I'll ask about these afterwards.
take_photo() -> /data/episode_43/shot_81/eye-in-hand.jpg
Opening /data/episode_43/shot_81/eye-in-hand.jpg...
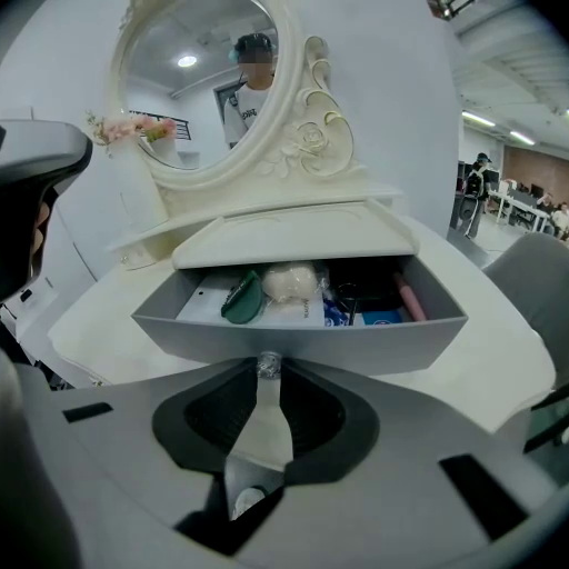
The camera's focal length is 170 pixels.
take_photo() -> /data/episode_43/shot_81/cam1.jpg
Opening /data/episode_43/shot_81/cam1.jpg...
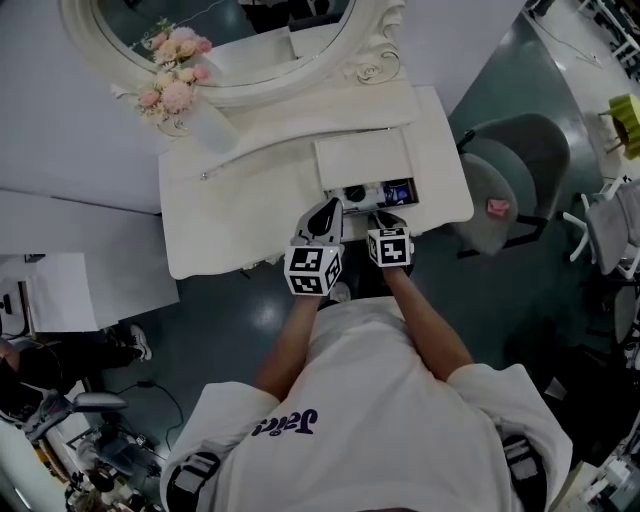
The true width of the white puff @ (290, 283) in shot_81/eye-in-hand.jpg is 3.3cm.
